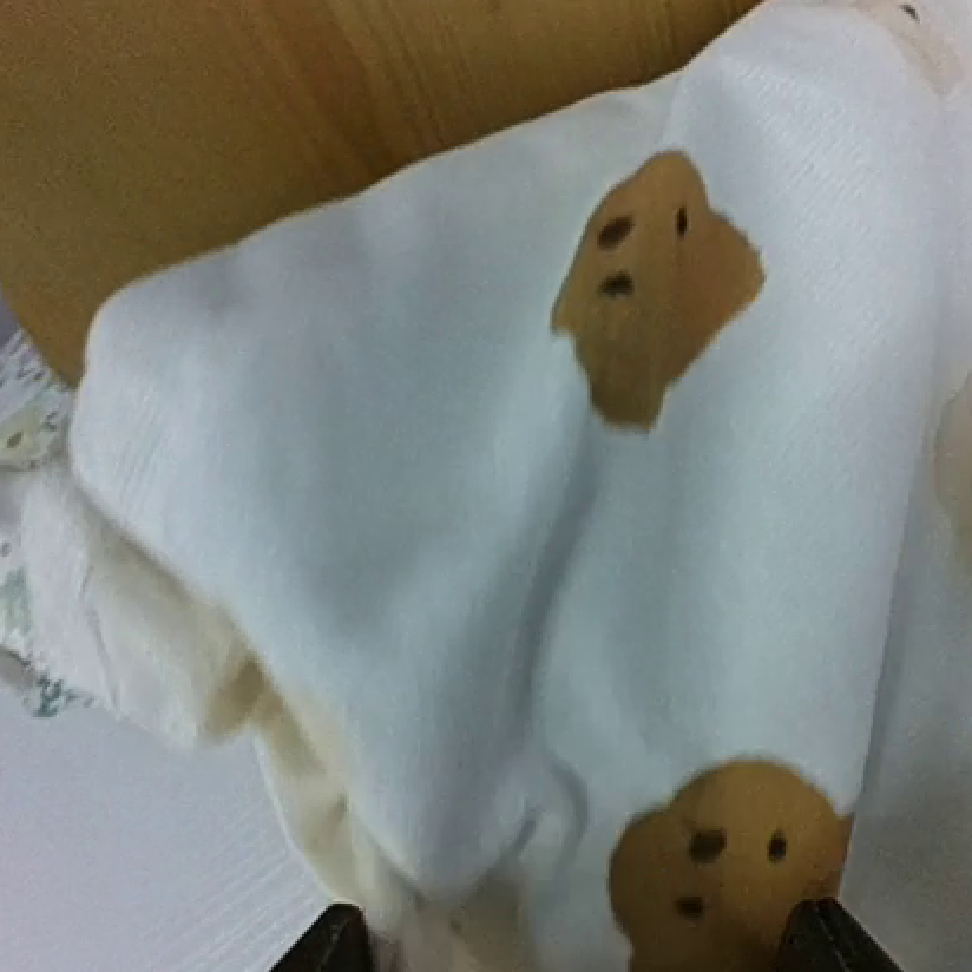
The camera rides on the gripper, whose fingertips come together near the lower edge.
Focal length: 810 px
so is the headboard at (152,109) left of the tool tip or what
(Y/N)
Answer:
Y
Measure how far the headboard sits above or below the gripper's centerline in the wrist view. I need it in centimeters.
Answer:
up by 10.4 centimeters
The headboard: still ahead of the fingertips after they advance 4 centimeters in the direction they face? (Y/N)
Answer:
Y
